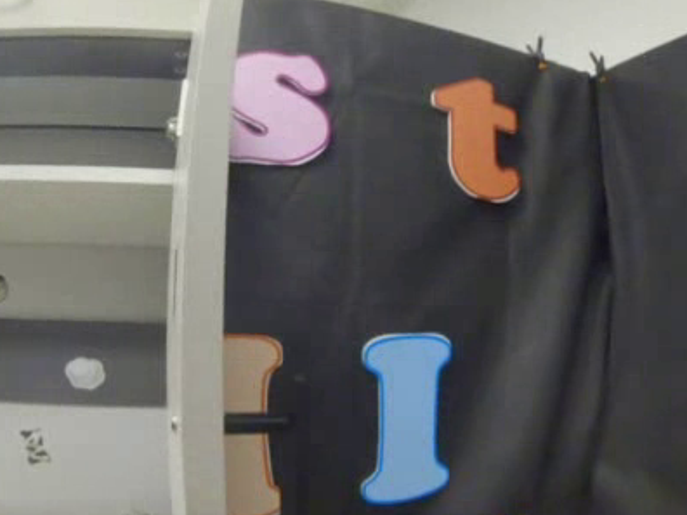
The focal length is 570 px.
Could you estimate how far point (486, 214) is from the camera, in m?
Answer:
0.983
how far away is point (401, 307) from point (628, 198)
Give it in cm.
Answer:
53.8
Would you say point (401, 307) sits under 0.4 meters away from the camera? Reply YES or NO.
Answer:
NO.
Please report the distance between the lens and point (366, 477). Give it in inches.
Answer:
32.4
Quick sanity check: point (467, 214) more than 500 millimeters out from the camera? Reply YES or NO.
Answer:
YES.
